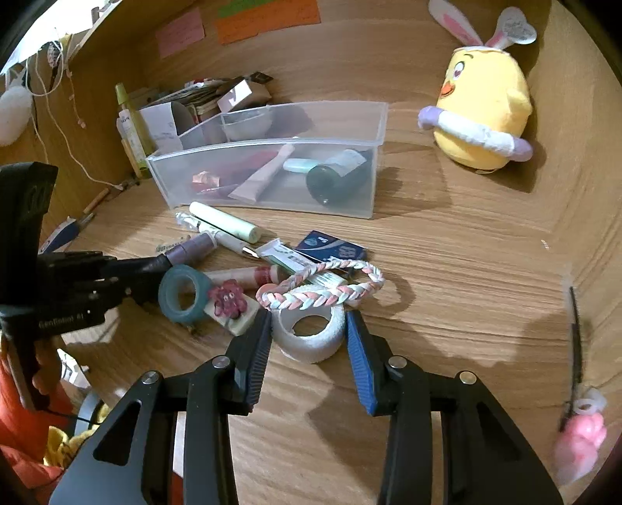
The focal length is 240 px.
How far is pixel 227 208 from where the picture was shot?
25.2 centimetres

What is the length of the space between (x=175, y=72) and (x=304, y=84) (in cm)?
32.5

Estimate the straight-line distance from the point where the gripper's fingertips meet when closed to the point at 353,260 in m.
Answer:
0.059

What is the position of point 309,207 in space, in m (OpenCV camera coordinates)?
(0.002, -0.047, 0.217)

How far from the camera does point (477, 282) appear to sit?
0.143 meters

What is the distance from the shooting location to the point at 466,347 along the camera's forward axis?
0.375 ft

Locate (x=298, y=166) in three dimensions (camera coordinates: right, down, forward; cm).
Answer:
(-0.7, -7.4, 18.5)

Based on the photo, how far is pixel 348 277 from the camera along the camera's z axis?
0.522 ft

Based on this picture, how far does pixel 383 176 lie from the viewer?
25.5cm

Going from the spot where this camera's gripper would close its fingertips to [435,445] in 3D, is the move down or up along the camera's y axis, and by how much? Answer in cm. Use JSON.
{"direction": "down", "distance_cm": 5.9}

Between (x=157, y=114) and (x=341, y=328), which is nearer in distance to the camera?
(x=341, y=328)

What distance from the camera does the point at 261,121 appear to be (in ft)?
1.022

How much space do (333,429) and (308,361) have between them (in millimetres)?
40

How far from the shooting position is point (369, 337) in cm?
9.4

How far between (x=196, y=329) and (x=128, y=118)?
427 mm

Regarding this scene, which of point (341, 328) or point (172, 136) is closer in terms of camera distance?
point (341, 328)

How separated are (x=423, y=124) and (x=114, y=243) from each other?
0.442 metres

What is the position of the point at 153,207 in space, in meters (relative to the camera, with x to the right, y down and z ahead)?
(-0.224, -0.074, 0.293)

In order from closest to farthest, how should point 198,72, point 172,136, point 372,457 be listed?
point 372,457
point 172,136
point 198,72

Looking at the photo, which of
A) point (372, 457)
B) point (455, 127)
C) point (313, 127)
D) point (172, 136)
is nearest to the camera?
point (372, 457)

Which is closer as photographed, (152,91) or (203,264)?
(203,264)

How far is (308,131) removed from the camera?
1.002 feet

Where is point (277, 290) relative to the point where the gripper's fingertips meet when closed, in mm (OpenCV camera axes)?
(-18, -18, 6)

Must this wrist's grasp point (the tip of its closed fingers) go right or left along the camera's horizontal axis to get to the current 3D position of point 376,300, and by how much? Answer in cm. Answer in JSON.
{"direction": "right", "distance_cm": 4.4}

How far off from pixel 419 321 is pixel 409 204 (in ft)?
0.405

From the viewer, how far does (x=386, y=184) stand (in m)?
0.242

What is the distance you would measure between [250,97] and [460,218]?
367mm
